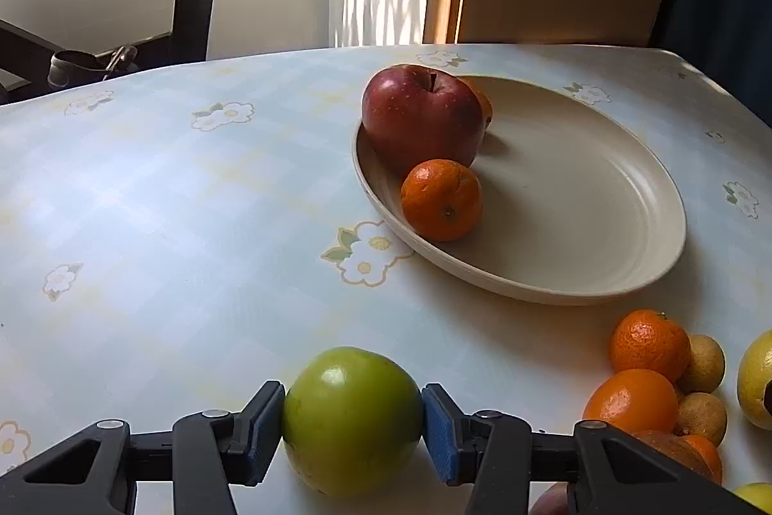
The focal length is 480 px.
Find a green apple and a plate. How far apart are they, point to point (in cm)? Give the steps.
Green apple: pixel (351, 420), depth ≈ 12.5 cm
Plate: pixel (616, 256), depth ≈ 22.8 cm
Offset in the image plane ≈ 15.0 cm
Depth offset = 22.8 − 12.5 = 10.3 cm
Distance = √(offset in the image plane² + depth offset²) = √(15.0² + 10.3²) = 18.2 cm
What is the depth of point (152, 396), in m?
0.18
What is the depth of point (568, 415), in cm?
17.8
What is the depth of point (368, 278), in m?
0.22
